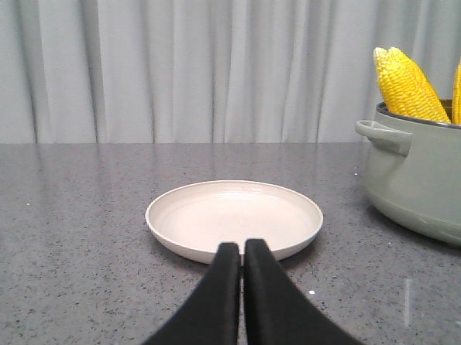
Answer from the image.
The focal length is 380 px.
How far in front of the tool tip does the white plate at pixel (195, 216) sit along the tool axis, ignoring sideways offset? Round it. Something like 0.31 metres.
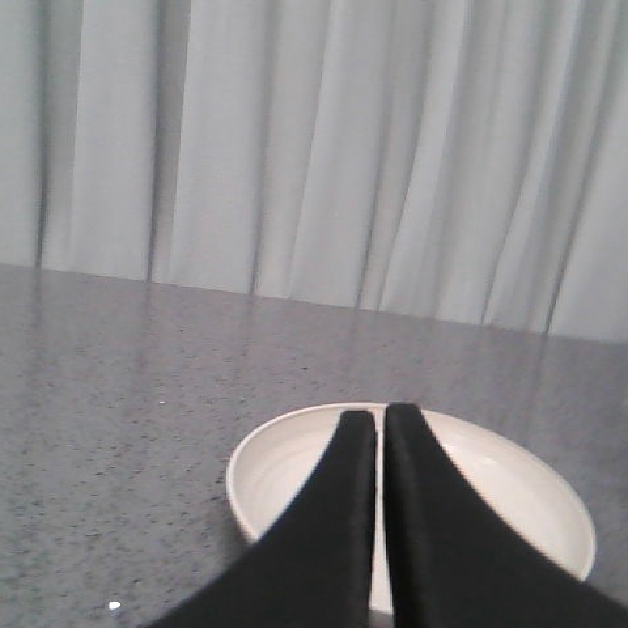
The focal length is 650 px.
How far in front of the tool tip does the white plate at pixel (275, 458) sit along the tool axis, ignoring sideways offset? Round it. Something like 0.22 metres.
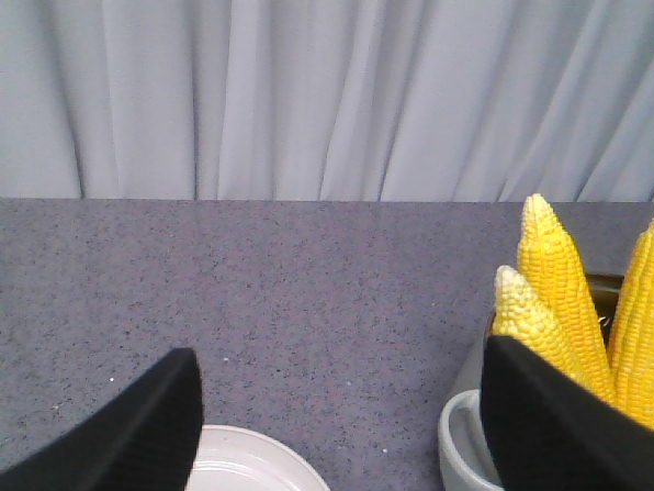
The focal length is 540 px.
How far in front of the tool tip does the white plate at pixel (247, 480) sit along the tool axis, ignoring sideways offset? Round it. Something like 0.21 metres.
